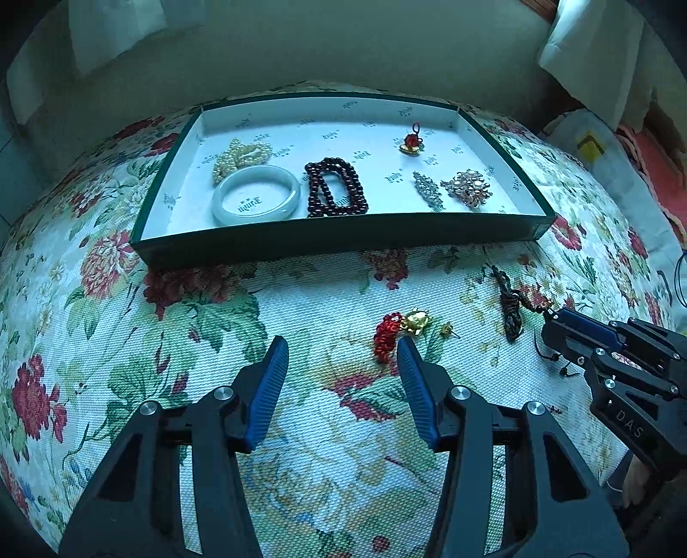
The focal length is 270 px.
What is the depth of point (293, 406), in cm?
12.0
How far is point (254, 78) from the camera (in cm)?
37.0
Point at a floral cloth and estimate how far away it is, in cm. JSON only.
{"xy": [356, 436], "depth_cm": 11.5}
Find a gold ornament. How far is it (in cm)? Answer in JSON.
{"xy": [416, 320], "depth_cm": 14.4}
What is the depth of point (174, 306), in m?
0.141
